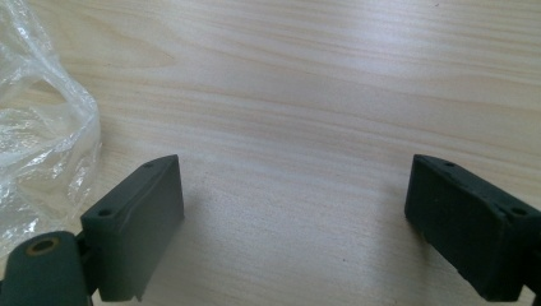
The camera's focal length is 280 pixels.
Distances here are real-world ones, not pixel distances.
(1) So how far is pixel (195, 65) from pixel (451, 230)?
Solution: The distance is about 125mm.
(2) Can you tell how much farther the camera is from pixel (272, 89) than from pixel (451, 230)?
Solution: Depth difference is 60mm.
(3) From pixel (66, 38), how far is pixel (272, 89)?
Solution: About 115mm.
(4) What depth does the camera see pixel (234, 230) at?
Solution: The camera is 106mm from pixel (234, 230).
